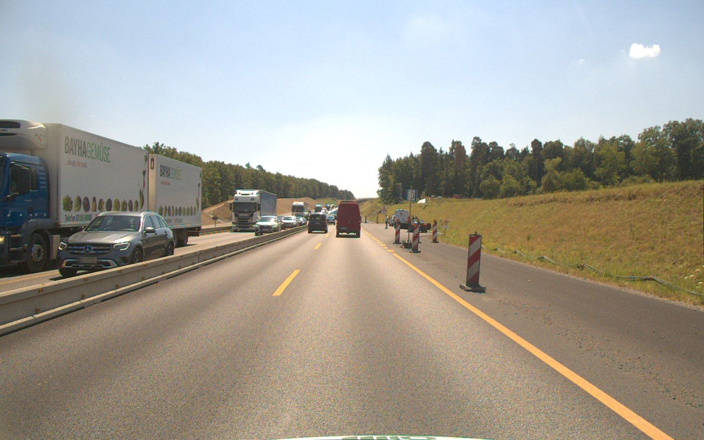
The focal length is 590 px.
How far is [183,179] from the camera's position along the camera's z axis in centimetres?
2924

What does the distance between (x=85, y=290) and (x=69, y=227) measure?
842cm

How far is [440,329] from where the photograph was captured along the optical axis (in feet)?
27.5

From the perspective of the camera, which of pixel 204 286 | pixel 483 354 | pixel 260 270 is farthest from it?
pixel 260 270

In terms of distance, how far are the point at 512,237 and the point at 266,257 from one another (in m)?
19.1

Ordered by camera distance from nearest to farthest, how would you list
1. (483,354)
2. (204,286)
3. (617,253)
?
(483,354), (204,286), (617,253)

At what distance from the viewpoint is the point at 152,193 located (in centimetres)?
2488

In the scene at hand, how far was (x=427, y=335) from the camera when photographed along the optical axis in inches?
313

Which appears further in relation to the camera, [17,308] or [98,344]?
[17,308]

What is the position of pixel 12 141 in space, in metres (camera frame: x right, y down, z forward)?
(-9.70, -2.00, 16.63)

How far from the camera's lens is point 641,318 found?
959 centimetres

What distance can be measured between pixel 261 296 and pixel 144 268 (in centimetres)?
299

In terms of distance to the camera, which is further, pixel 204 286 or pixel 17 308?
pixel 204 286

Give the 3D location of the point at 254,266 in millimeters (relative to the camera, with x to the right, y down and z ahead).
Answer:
(-3261, 1519, 18750)

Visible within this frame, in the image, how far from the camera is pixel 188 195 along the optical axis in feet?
99.7

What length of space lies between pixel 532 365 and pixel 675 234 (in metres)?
16.8

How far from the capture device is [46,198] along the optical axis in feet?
54.1

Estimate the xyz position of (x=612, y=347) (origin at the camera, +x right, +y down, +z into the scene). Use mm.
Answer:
(3137, 1543, 7303)

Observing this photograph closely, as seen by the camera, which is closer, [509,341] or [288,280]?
[509,341]

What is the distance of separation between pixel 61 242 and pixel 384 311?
1149cm

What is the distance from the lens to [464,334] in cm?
813

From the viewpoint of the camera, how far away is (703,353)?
710 cm

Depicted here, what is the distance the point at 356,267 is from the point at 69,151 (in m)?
9.17
